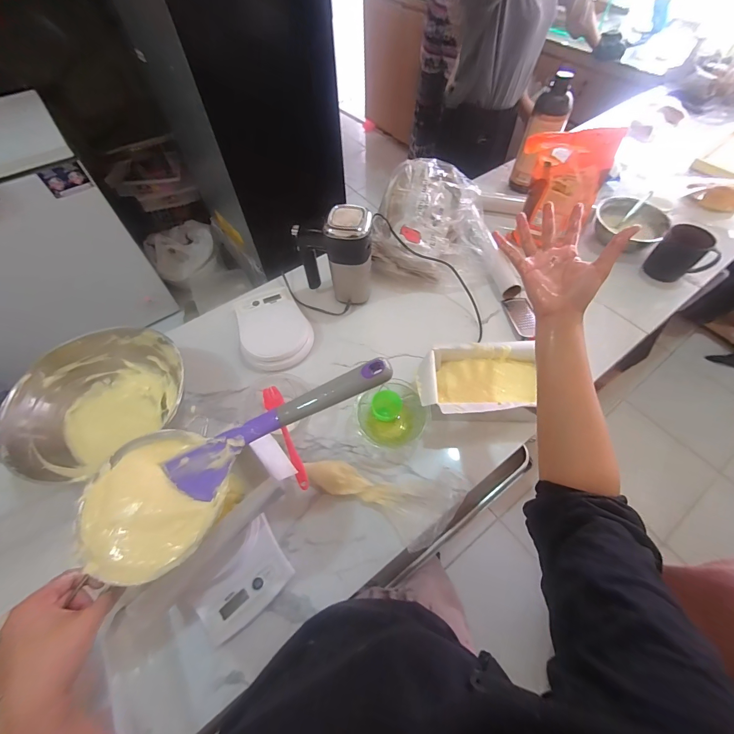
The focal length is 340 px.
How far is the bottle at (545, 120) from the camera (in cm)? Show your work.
Edge pixels: (569, 70), (519, 192)
Actual span ≈ 33.2 cm
Span in the image = √((569 − 519)² + (192 − 70)²) = 132 px
Distance from the camera = focal length × actual span / span in the image = 340 × 33.2 / 132 = 85.5 cm
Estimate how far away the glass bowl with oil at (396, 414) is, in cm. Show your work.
Edge pixels: (357, 414), (427, 414)
Actual span ≈ 11.8 cm
Span in the image = 427 − 357 = 70 px
Distance from the camera = focal length × actual span / span in the image = 340 × 11.8 / 70 = 57.3 cm
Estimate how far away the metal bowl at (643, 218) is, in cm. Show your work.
Edge pixels: (594, 224), (671, 224)
Actual span ≈ 19.0 cm
Span in the image = 671 − 594 = 77 px
Distance from the camera = focal length × actual span / span in the image = 340 × 19.0 / 77 = 83.9 cm
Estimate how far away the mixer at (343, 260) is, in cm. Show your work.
Edge pixels: (345, 204), (346, 305)
Actual span ≈ 19.7 cm
Span in the image = √((346 − 345)² + (305 − 204)²) = 101 px
Distance from the camera = focal length × actual span / span in the image = 340 × 19.7 / 101 = 66.3 cm
